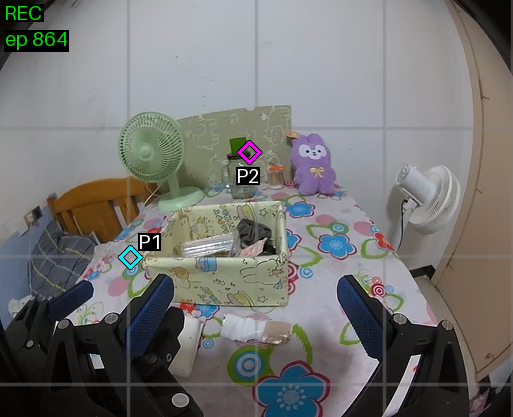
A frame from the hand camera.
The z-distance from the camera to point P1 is 0.399 m.
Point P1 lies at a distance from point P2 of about 0.434 m.
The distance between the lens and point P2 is 0.565 m.
